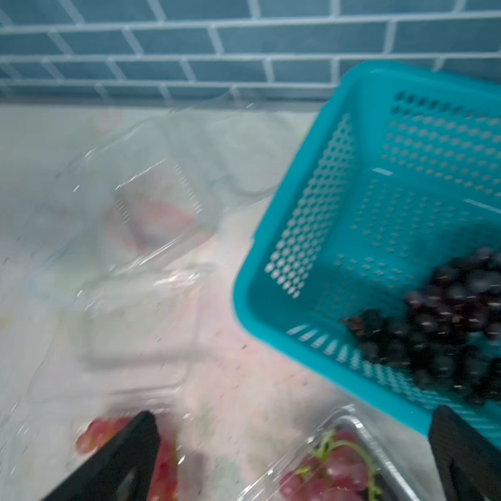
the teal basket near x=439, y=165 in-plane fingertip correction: right by 168 mm, then up by 34 mm
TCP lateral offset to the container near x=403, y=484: right by 105 mm
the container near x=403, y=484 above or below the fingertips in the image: below
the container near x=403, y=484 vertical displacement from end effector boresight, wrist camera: down by 193 mm
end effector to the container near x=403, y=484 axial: 78 mm
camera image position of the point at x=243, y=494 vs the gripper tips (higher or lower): lower
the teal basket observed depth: 309 mm
